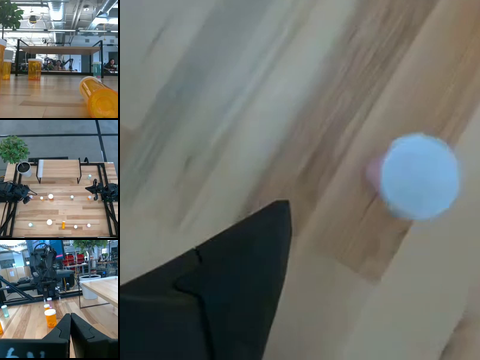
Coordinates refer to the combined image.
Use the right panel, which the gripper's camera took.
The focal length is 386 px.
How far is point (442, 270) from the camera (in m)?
0.191
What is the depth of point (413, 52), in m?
0.192
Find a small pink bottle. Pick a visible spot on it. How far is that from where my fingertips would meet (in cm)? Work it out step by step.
Where the fingertips would meet: pixel (393, 216), depth ≈ 11.0 cm
Small pink bottle: pixel (416, 175), depth ≈ 12.6 cm
Ahead = object depth − fingertip depth = 12.6 − 11.0 = 1.6 cm
Right of the fingertips ≈ 0.9 cm
Down from the fingertips ≈ -1.1 cm
Total distance = √(ahead² + right² + down²) = √(1.6² + 0.9² + (-1.1)²) = 2.1 cm
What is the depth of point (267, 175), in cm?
18.2
